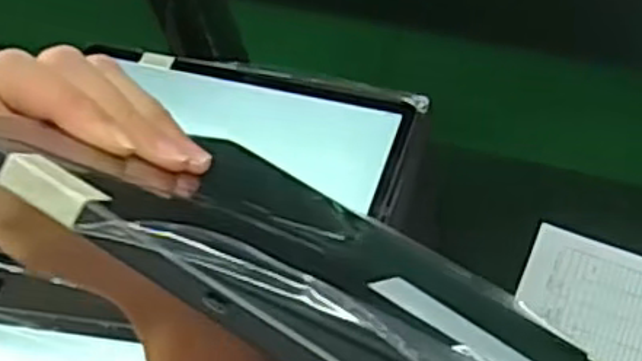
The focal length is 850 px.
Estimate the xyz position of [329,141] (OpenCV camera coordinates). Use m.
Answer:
(0.007, -0.026, 0.575)

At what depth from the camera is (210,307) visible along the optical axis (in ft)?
0.673

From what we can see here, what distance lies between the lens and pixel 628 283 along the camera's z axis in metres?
0.659

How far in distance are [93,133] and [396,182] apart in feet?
1.032

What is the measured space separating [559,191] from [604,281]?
0.084m

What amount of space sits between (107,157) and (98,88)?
0.082ft

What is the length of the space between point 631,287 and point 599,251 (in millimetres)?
39

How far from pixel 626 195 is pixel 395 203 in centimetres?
24.4

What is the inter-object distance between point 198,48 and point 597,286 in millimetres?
368

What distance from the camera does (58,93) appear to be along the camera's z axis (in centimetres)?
27.0

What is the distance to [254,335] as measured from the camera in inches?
7.97

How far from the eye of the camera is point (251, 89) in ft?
2.050

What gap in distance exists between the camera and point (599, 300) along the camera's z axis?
0.657 metres

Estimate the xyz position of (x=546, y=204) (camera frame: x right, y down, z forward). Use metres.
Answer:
(0.190, 0.021, 0.697)

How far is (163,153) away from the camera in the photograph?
0.279 meters

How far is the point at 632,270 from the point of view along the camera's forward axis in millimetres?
663

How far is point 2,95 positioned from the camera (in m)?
0.269

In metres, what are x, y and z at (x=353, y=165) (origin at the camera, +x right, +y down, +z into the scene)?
(0.022, -0.010, 0.561)
